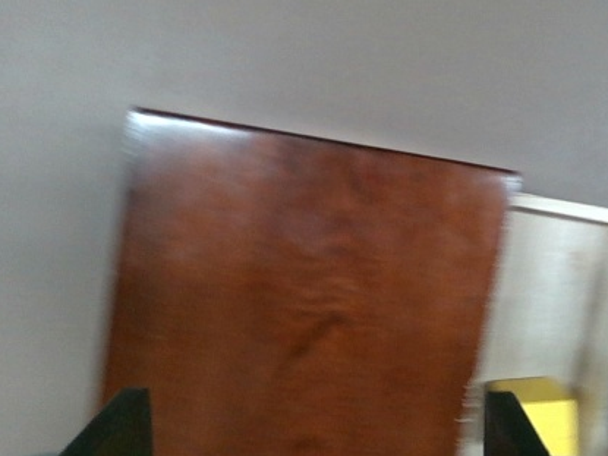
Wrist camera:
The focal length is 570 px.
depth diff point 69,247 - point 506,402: 489 mm
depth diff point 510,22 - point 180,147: 160 mm
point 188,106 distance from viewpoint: 595 mm
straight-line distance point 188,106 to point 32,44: 177 mm
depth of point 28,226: 632 mm
